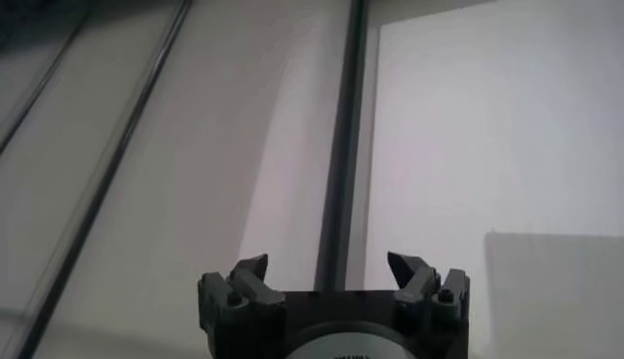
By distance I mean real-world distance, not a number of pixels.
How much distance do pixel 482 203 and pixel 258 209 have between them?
0.777 meters

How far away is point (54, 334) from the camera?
1.253 m

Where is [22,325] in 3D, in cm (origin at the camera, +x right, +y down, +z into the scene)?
(-119.7, 57.5, 130.9)

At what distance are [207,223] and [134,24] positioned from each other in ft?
5.946

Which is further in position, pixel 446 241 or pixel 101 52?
pixel 101 52

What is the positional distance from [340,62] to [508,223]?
0.937 meters

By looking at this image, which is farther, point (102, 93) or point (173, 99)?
point (102, 93)

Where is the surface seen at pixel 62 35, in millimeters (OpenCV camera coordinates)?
(-2042, -1212, 2581)

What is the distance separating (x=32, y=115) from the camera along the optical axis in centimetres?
212.7

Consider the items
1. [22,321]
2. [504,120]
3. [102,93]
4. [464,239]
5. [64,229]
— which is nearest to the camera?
[464,239]

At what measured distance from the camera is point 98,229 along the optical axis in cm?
144.3

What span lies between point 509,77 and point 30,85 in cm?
307.2

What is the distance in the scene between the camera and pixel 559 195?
37.71 inches

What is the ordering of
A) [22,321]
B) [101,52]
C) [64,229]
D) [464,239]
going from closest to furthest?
1. [464,239]
2. [22,321]
3. [64,229]
4. [101,52]

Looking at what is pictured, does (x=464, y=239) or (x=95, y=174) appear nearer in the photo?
(x=464, y=239)

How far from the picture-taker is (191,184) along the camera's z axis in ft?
4.562

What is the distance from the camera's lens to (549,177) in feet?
3.245

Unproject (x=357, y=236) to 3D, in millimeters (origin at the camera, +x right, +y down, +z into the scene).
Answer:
(146, 175, 1096)

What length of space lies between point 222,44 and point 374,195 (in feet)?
4.152

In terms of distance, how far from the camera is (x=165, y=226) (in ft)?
4.376

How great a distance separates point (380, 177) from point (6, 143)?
2.427 metres

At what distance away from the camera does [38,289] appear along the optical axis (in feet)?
4.517

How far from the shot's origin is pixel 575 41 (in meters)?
1.152
